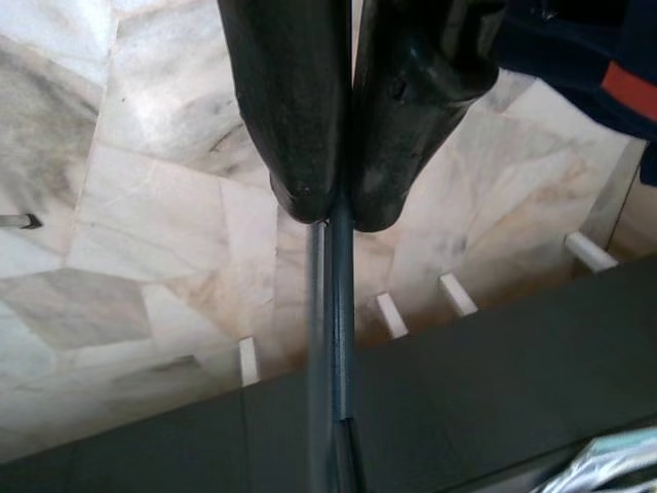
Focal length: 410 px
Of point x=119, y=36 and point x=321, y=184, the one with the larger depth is point x=119, y=36.
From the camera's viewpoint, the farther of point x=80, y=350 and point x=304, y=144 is point x=80, y=350.
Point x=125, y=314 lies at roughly 998 mm from the camera.
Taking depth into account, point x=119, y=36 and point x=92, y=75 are 79 mm apart.
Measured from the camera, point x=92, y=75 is 668 mm away.
